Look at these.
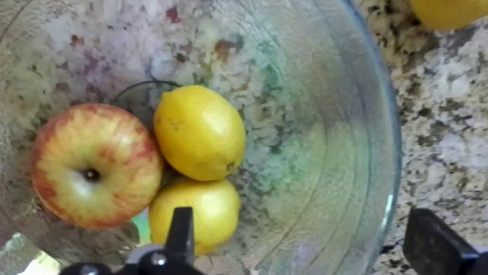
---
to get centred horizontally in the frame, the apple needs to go right.
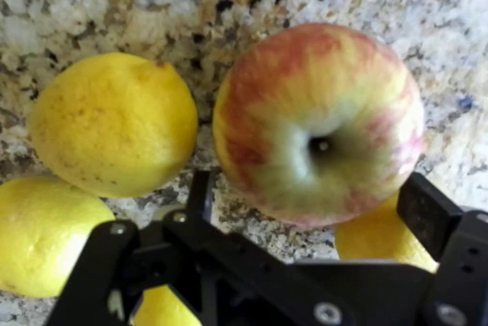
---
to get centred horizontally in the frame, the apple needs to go left.
